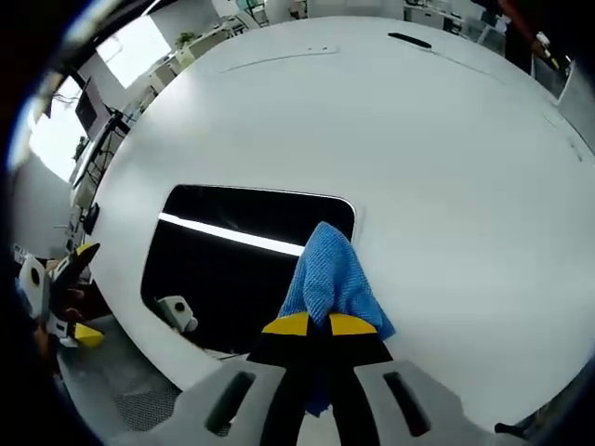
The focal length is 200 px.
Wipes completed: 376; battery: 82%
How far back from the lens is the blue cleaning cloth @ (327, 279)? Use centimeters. 9.9 cm
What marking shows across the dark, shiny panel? A bright white streak, which looks like a reflection, runs across it.
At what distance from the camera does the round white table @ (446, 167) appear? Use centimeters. 15.4 cm
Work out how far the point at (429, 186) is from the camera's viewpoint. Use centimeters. 15.1 cm
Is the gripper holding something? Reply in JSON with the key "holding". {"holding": true}
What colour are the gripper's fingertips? Yellow and black
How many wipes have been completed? 376 wipes have been completed.
